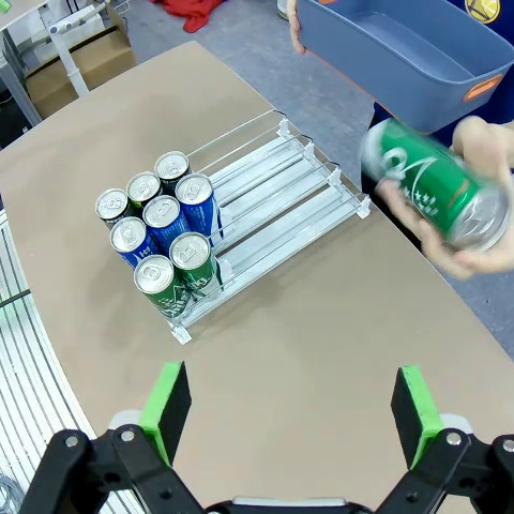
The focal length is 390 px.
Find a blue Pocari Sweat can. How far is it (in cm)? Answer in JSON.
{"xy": [195, 197], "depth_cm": 49.9}
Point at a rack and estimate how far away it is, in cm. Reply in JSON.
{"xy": [281, 193], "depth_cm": 66.0}
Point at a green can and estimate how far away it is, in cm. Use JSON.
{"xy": [154, 277], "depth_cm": 45.1}
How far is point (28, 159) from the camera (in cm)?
71.6
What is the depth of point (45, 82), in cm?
162.0
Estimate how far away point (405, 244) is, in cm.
62.5
